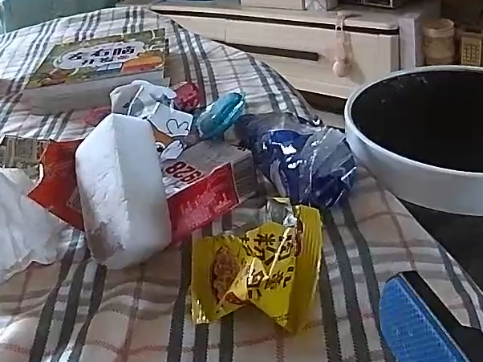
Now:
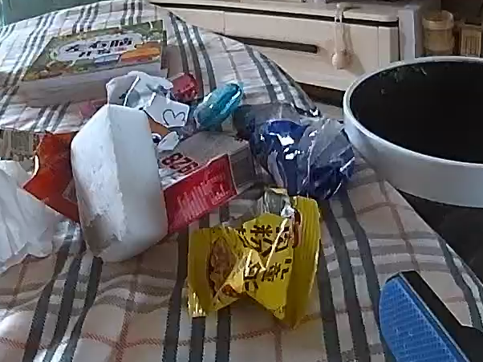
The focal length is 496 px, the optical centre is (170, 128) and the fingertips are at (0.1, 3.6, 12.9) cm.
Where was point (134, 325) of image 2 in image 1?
[138, 332]
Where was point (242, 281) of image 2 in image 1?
[245, 289]
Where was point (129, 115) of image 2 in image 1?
[133, 124]
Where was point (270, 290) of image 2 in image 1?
[273, 297]
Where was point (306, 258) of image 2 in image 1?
[308, 266]
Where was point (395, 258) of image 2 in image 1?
[395, 265]
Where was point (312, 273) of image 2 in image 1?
[314, 281]
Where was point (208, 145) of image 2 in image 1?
[211, 154]
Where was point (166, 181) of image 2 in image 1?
[169, 190]
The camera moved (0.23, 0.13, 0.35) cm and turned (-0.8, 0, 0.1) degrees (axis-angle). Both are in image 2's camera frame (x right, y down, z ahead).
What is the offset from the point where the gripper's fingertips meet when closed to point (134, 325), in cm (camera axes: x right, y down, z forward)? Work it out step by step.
Match in image 1: (138, 332)
Lens distortion: too large to triangulate
Depth ≈ 22.9 cm
Right of the camera ≈ -1.7 cm
Down from the camera ≈ 9.6 cm
Offset = (right, down, depth) - fingertips = (-1.7, 9.6, 22.9) - (0.1, 3.6, 12.9) = (-1.8, 6.0, 10.0) cm
If I closed now, would that point be between the fingertips? no
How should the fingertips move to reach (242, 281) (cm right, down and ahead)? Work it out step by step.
Match in image 1: (245, 289)
Lens distortion: small
Corrected for the turn = (245, 289) rotated by (0.8, 0, -0.1) degrees = (245, 281)
Shift in x = 245 - 242 = 3 px, too small to triangulate
Depth ≈ 22.0 cm
Right of the camera ≈ 3.4 cm
Down from the camera ≈ 7.0 cm
Offset = (right, down, depth) - fingertips = (3.4, 7.0, 22.0) - (0.1, 3.6, 12.9) = (3.3, 3.4, 9.1) cm
If I closed now, would that point be between the fingertips? no
